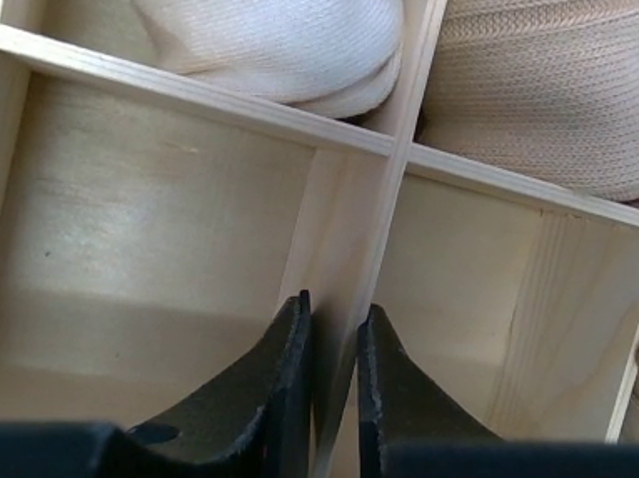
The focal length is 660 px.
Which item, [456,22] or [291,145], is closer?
[456,22]

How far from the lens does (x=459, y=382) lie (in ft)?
0.655

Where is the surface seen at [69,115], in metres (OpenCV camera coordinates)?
(-0.058, -0.029, 0.157)

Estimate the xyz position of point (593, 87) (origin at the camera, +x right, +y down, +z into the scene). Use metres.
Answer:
(0.058, -0.032, 0.135)

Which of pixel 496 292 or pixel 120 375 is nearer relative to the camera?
pixel 120 375

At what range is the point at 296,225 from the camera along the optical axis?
0.576 feet

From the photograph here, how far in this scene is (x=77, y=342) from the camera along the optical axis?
16.7cm

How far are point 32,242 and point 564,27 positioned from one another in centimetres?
13.1

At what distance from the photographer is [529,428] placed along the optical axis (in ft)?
0.612

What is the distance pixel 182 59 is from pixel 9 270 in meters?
0.071

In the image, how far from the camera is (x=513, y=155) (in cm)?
14.5

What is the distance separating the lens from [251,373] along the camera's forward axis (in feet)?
0.327

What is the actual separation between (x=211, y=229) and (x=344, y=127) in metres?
0.057

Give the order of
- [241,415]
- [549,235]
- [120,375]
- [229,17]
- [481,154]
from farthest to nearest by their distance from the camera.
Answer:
[549,235] → [120,375] → [481,154] → [229,17] → [241,415]

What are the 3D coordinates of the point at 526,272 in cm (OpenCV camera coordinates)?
(6.4, 1.0, 19.9)

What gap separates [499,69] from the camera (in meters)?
0.137

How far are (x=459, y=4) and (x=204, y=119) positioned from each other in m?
0.068

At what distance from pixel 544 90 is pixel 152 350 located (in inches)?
4.53

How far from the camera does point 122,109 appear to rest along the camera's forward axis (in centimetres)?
16.0

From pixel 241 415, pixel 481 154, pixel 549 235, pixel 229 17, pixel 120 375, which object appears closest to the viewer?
pixel 241 415

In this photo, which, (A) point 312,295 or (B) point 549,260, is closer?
(A) point 312,295

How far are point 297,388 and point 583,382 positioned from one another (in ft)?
0.354

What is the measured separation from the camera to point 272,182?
0.172m
